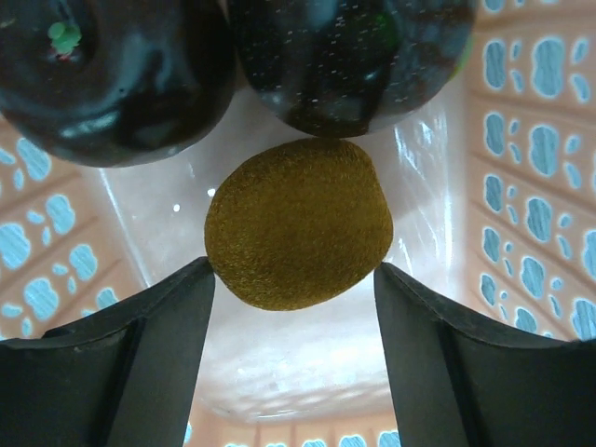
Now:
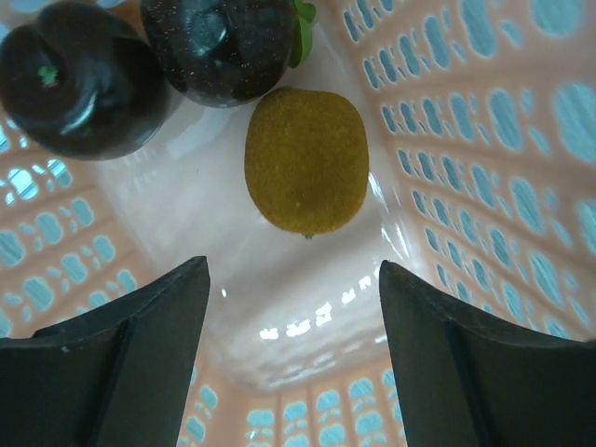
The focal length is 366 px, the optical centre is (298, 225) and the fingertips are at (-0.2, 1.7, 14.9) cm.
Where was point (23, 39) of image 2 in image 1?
out of view
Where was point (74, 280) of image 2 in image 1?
[41, 314]
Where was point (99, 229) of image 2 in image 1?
[81, 237]
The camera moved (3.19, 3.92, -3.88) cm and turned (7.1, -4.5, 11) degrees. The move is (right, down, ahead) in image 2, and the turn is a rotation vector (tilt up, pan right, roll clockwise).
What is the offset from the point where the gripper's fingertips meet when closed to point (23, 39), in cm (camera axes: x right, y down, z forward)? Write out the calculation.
Match in image 1: out of view, so can't triangulate
Depth by eye ≈ 13.7 cm
Right of the camera = (x − centre x) × depth / focal length = (23 − 298) × 13.7 / 366 = -10.3 cm
Down from the camera = (y − centre y) × depth / focal length = (39 − 225) × 13.7 / 366 = -7.0 cm
Offset = (right, down, depth) − fingertips = (-10.3, -7.0, 13.7) − (-0.2, 1.7, 14.9) = (-10.1, -8.7, -1.2) cm
Between the fingers? no
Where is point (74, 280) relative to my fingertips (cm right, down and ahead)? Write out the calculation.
Match in image 1: (41, 314)
Lens distortion: small
With the camera's turn undone = (41, 314) rotated by (-7.1, 4.5, -11) degrees = (97, 403)
Parallax in y = 403 − 280 = 123 px
Pixels from centre = 403 − 225 = 178 px
Depth = (focal length × move down − pixels from centre × move ahead) / parallax = (366 × 3.92 − 178 × (-3.88)) / 123 = (1434.72 − (-690.64)) / 123 = 2125.36 / 123 = 17.3 cm
Right of the camera ≈ -10.8 cm
Down from the camera ≈ 2.6 cm
Offset = (right, down, depth) − fingertips = (-10.8, 2.6, 17.3) − (-0.2, 1.7, 14.9) = (-10.6, 0.9, 2.4) cm
Between the fingers? no
